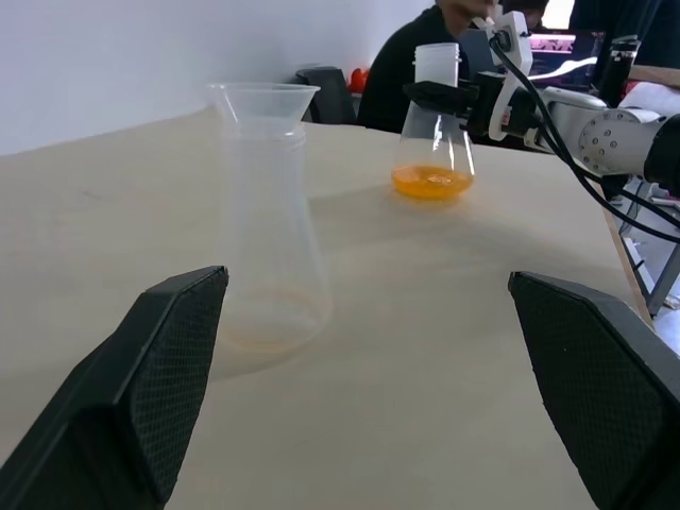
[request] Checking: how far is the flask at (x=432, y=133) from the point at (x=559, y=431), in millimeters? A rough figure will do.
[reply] 389
